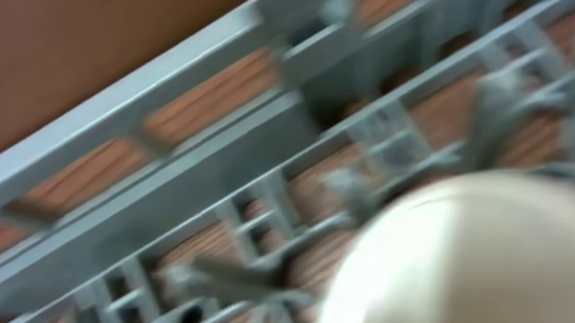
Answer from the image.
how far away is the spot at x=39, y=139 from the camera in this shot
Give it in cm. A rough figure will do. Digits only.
15
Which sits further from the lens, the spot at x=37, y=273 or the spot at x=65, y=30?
spot at x=65, y=30
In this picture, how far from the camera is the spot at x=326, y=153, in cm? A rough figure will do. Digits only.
22
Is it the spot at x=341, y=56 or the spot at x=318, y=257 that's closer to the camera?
spot at x=341, y=56
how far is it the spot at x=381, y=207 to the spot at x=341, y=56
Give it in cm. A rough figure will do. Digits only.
7
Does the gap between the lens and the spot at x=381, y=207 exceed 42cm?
no
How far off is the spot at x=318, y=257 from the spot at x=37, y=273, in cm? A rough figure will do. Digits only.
12
